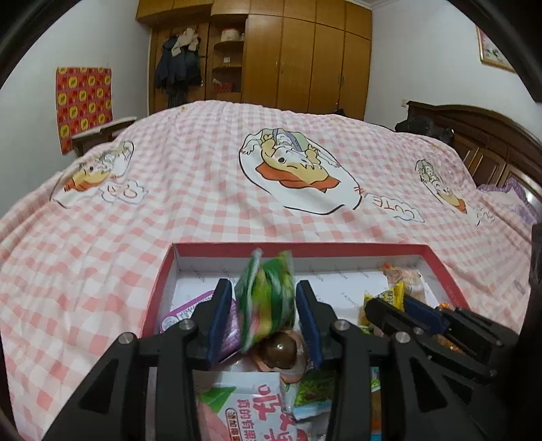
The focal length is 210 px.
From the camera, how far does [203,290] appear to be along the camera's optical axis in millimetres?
171

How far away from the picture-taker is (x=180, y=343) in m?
0.07

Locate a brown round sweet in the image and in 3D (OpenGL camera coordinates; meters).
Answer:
(279,349), at (0.010, -0.071, -0.111)

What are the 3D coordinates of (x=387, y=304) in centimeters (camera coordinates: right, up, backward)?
(8.5, -4.9, -11.6)

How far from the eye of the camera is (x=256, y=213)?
292 millimetres

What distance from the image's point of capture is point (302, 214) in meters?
0.31

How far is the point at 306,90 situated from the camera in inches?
79.24

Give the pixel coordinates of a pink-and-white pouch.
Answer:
(257, 406)

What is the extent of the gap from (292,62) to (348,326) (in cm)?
265.3

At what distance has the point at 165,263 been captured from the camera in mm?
154

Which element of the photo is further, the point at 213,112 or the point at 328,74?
the point at 328,74

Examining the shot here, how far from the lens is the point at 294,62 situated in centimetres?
179.5

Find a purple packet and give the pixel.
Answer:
[189,312]

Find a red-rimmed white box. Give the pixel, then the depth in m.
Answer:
(298,248), 0.190 m

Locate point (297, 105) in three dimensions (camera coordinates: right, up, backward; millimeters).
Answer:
(421, 1509, -2127)

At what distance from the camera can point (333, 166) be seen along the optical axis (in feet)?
1.57

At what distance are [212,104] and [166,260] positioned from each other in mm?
656

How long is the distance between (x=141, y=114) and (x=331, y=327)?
3277 millimetres

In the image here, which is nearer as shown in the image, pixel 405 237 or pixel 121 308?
pixel 121 308

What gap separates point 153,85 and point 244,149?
300.9cm

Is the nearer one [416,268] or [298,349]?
[298,349]

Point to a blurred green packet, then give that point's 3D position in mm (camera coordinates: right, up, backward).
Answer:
(267, 298), at (3, -35, -107)
